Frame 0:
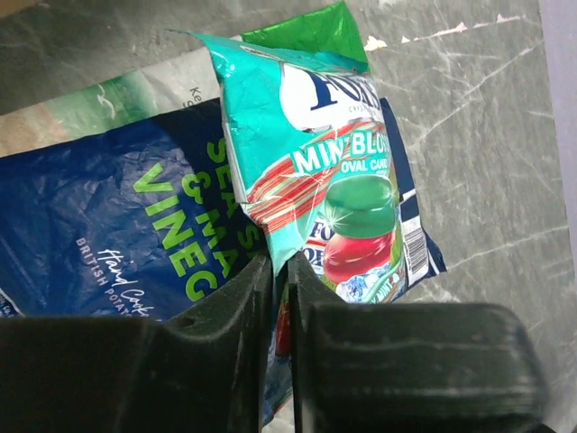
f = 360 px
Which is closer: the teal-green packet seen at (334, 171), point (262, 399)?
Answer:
point (262, 399)
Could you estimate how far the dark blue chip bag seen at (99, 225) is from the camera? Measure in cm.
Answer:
12.5 centimetres
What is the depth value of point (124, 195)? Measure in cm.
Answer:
13.1 centimetres
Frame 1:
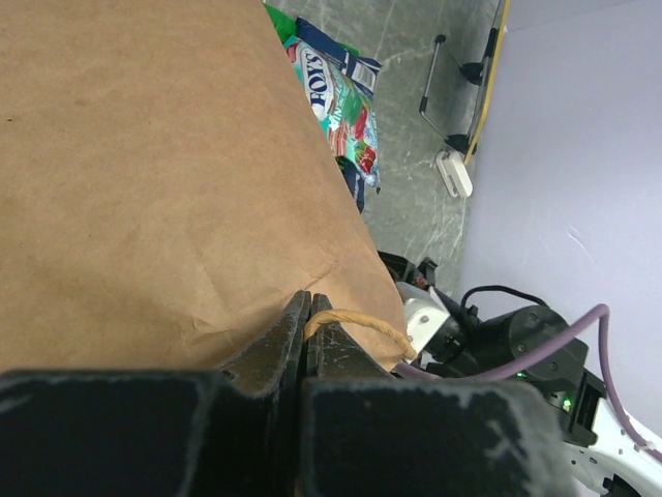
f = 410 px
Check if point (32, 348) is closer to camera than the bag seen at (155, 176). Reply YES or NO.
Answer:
YES
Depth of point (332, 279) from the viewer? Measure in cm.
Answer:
17.3 centimetres
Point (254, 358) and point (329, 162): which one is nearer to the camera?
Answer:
point (254, 358)
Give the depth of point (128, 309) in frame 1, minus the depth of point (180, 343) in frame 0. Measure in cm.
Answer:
10.2 centimetres
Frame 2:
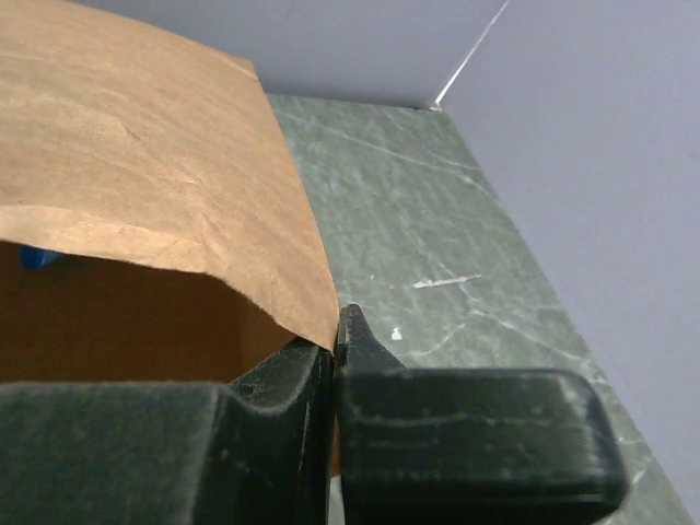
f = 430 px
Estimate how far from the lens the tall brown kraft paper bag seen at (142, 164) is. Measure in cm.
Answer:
10.6 centimetres
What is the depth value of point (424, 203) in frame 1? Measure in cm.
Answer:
74.2 centimetres
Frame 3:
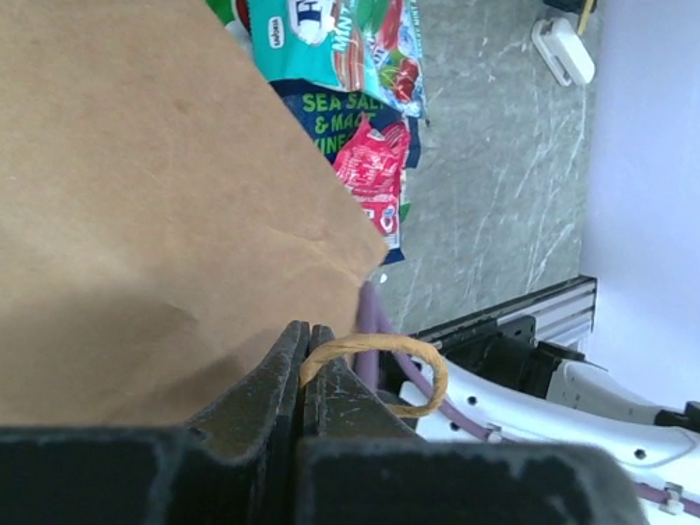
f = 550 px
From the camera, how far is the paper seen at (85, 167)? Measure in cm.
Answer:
14.0 centimetres
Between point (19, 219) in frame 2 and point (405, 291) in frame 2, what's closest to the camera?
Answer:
point (19, 219) in frame 2
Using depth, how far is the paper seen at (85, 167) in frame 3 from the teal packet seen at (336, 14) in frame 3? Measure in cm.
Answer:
28.5 centimetres
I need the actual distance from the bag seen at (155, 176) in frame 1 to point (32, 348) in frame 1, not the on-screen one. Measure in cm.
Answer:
7.5 centimetres
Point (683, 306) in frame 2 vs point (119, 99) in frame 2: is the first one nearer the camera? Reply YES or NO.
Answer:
NO
